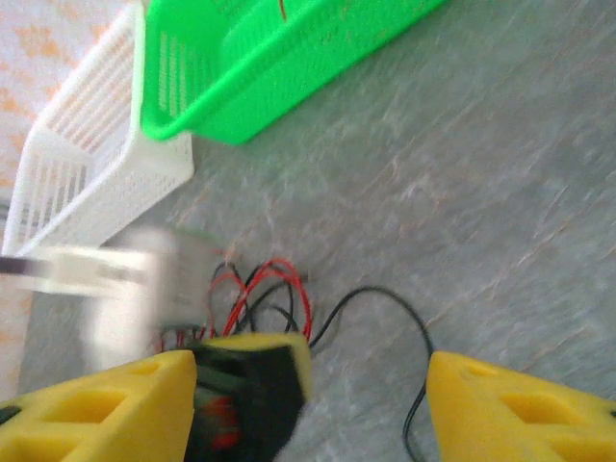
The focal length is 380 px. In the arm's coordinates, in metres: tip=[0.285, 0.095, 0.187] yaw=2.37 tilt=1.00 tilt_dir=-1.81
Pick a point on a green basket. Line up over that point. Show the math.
Green basket: at (238, 81)
Where the gripper would land: (496, 365)
Gap right in the image ≈ -0.138 m
Gap up in the image ≈ 0.219 m
Image right, in the arm's axes = (cos(yaw), sin(yaw)) = (cos(2.37), sin(2.37)) = (-0.717, 0.697)
Image up, in the arm's axes = (-sin(yaw), cos(yaw)) = (-0.697, -0.717)
Move = gap right * image right + gap up * image up = -0.138 * (-0.717, 0.697) + 0.219 * (-0.697, -0.717) = (-0.054, -0.253) m
Goal = tip + move = (0.285, 0.095) + (-0.054, -0.253) = (0.231, -0.158) m
Distance to move = sqrt((-0.054)^2 + (-0.253)^2) = 0.259 m
Lined up before the move (within 0.02 m)? 0.259 >= 0.02, so no
